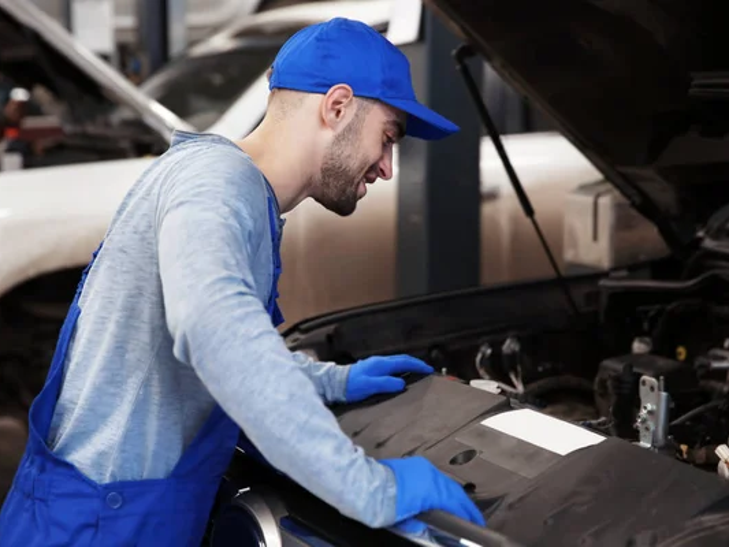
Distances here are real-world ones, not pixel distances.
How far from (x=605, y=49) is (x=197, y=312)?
1.27m

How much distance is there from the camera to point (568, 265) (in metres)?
3.10

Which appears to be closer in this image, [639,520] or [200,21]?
[639,520]

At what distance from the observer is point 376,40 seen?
4.79 feet

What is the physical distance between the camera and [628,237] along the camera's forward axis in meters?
2.91

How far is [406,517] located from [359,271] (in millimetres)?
2344

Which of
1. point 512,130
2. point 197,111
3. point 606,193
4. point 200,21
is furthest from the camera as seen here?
point 200,21

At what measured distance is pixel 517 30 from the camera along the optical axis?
6.99 feet

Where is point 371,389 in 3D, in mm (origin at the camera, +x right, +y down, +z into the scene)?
(11, 192, 1620)

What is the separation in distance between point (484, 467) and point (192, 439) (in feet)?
1.42

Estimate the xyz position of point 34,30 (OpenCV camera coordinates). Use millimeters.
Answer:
(-1289, -950, 3827)

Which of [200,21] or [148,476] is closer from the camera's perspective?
[148,476]

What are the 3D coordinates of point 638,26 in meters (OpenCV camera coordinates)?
(0.54, -0.49, 1.93)

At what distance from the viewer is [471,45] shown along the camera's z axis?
7.74 ft

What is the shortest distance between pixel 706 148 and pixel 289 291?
1640 mm

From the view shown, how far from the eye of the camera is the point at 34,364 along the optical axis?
11.2 feet

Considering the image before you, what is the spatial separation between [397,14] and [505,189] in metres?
1.02

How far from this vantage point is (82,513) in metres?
1.39

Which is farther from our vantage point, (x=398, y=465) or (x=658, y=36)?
(x=658, y=36)

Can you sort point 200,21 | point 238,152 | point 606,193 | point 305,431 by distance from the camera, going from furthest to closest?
point 200,21, point 606,193, point 238,152, point 305,431

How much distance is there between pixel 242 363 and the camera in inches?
45.3

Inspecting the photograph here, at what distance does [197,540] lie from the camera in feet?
4.94

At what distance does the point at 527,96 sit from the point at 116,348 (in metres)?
1.35
